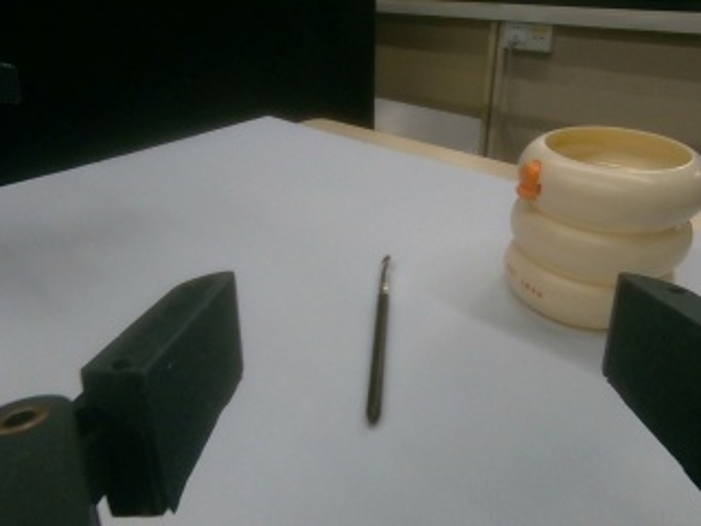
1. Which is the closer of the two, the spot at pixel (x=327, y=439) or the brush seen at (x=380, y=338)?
spot at pixel (x=327, y=439)
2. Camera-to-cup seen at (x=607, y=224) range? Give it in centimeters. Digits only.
23.6
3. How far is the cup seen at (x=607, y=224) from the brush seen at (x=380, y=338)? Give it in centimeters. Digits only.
13.8
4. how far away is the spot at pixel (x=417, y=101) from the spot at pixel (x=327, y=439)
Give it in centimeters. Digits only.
206.4
